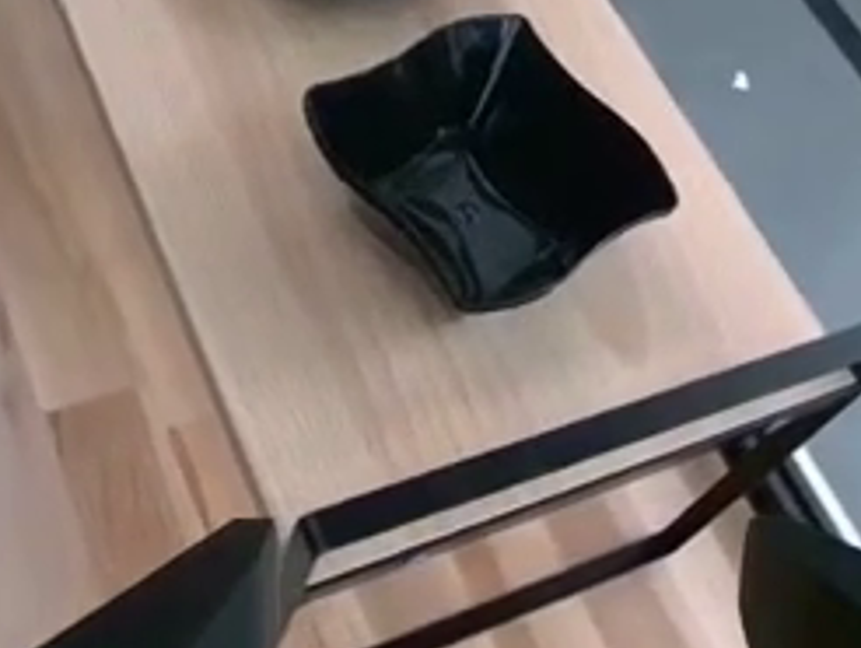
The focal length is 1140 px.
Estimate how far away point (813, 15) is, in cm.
206.8
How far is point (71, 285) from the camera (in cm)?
49.1
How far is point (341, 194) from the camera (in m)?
0.357
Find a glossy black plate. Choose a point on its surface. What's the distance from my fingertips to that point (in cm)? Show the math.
Where the fingertips would meet: at (529, 557), depth ≈ 10.9 cm
Glossy black plate: at (474, 141), depth ≈ 36.8 cm
Forward = object depth − fingertip depth = 36.8 − 10.9 = 25.9 cm
Right of the fingertips ≈ 0.7 cm
Down from the fingertips ≈ -9.0 cm
Total distance = √(forward² + right² + down²) = √(25.9² + 0.7² + (-9.0)²) = 27.4 cm
